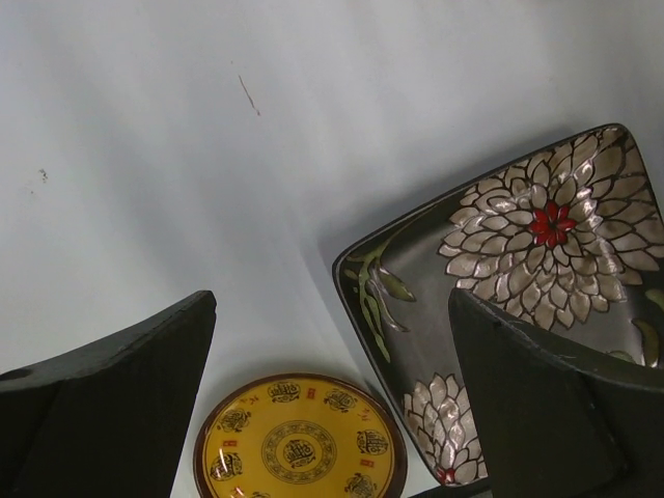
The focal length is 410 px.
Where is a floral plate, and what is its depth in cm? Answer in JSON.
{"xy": [552, 238], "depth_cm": 25.8}
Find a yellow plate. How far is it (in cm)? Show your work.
Position in the image: (294, 435)
Endpoints: (198, 435), (400, 435)
Span in the image = 400 − 198 = 202 px
Real span ≈ 14.3 cm
Depth = focal length × real span / span in the image = 410 × 14.3 / 202 = 29.0 cm
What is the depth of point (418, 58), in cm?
24.1
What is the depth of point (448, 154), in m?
0.25
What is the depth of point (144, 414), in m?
0.10
